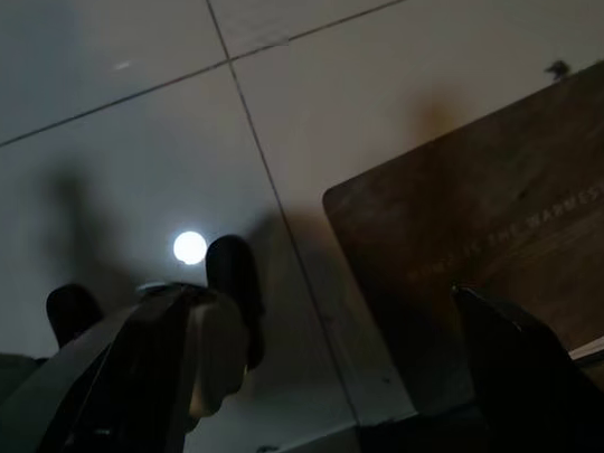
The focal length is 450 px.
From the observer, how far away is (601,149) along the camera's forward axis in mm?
679

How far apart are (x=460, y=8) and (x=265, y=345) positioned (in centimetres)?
57.4

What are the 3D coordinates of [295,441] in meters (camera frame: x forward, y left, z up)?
(0.672, 0.009, -0.323)

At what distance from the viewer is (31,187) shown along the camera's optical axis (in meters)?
0.655

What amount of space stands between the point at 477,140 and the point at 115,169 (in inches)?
20.92

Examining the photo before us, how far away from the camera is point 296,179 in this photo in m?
0.660

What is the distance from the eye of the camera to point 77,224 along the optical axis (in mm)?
655

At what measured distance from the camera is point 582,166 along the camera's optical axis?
67.8cm

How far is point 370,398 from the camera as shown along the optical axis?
673 millimetres

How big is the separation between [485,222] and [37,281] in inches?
26.31

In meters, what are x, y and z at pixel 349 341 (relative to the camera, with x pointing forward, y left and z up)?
(0.668, -0.070, -0.170)

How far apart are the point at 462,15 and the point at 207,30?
0.374m

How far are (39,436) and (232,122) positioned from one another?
62.2cm

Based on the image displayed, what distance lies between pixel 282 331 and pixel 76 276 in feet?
1.034

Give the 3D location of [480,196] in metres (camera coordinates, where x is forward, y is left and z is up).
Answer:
(0.668, -0.261, 0.044)

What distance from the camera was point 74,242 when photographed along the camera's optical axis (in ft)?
2.148

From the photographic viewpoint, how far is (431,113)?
0.666 meters

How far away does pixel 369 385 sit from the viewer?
2.205 feet
